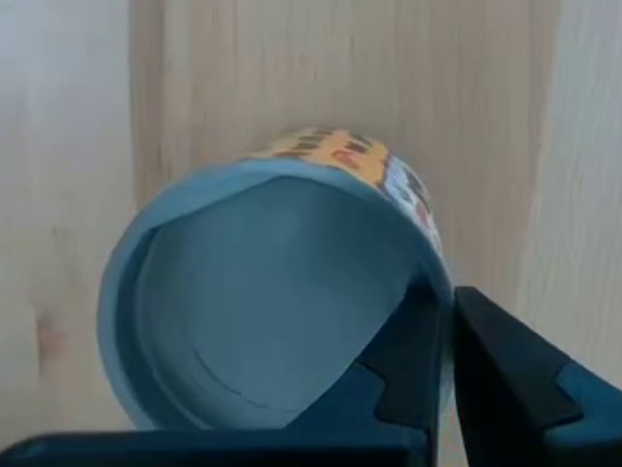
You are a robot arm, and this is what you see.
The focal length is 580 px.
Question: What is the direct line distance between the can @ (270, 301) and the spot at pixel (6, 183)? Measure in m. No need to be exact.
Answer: 0.22m

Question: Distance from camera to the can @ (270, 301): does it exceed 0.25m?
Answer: Nope

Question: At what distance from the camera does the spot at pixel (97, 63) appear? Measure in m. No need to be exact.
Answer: 0.28m

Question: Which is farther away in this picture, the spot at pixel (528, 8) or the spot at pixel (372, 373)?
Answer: The spot at pixel (528, 8)

